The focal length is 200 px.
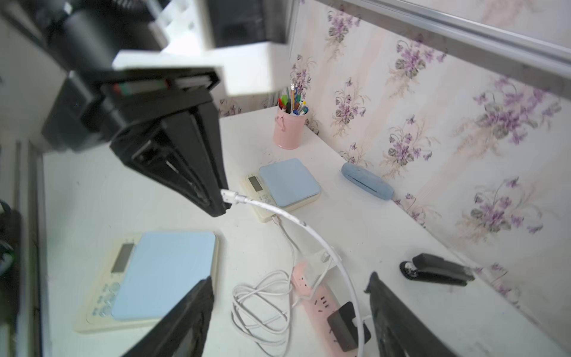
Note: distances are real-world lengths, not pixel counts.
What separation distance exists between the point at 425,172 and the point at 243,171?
1.598 feet

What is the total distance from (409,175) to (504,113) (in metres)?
0.217

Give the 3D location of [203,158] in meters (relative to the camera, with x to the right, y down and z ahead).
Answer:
(-0.061, -0.013, 0.145)

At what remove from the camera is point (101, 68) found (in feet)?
0.375

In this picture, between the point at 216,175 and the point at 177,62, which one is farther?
the point at 216,175

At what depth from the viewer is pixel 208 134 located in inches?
5.92

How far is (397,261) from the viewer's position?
17.96 inches

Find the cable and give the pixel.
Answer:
(309, 231)

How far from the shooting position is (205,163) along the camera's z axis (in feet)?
0.480

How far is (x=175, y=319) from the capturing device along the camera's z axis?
70 mm

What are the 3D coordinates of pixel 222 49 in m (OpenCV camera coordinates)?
(-0.030, -0.055, 0.092)

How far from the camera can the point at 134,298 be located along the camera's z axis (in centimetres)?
29.3

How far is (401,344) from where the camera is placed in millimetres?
69

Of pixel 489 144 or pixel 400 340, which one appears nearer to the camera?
pixel 400 340

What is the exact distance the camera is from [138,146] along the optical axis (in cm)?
13.3

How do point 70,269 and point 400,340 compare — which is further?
point 70,269

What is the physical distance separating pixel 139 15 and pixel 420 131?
0.581 metres

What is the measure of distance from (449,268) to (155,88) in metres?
0.552
